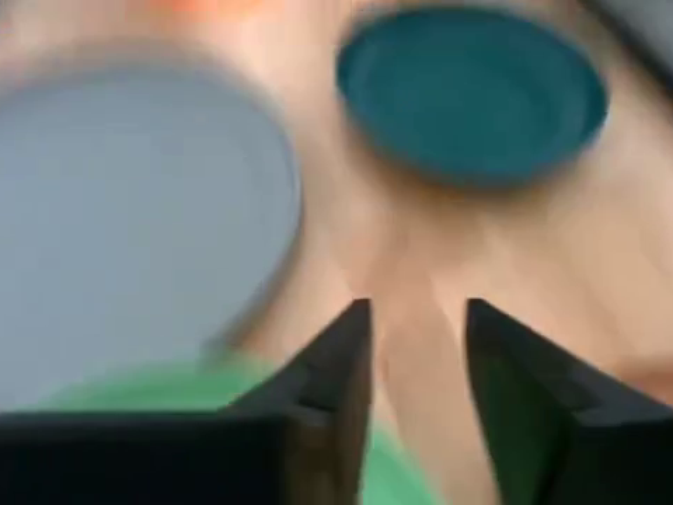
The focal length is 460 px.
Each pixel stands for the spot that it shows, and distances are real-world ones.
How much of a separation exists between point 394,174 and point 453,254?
6.8 centimetres

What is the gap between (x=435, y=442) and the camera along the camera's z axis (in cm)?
22.2

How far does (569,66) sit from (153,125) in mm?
302

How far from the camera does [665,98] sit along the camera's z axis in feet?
1.06

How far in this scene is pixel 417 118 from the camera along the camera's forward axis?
317mm

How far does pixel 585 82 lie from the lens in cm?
31.7

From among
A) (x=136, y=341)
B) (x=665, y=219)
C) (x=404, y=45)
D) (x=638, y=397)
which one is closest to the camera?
(x=638, y=397)

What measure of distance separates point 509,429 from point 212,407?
6.82 inches

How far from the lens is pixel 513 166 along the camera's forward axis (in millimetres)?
291

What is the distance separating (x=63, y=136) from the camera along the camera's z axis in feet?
1.03

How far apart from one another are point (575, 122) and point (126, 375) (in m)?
0.32

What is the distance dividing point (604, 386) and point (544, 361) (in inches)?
0.40

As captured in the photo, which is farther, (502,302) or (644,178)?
(644,178)

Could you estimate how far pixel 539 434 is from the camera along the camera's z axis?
66mm

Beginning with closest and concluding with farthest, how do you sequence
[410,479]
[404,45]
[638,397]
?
1. [638,397]
2. [410,479]
3. [404,45]

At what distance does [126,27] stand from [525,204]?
0.33 meters

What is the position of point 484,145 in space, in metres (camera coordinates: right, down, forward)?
(0.101, -0.073, 0.302)

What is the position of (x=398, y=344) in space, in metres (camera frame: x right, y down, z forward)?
(0.034, 0.050, 0.246)

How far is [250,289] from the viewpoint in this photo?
255 millimetres

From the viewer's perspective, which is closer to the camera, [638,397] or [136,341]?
[638,397]

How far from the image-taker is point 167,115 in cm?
32.0

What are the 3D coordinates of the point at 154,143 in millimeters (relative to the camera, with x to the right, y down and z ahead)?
(-118, -71, 309)

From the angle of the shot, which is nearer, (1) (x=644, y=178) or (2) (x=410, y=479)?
(2) (x=410, y=479)
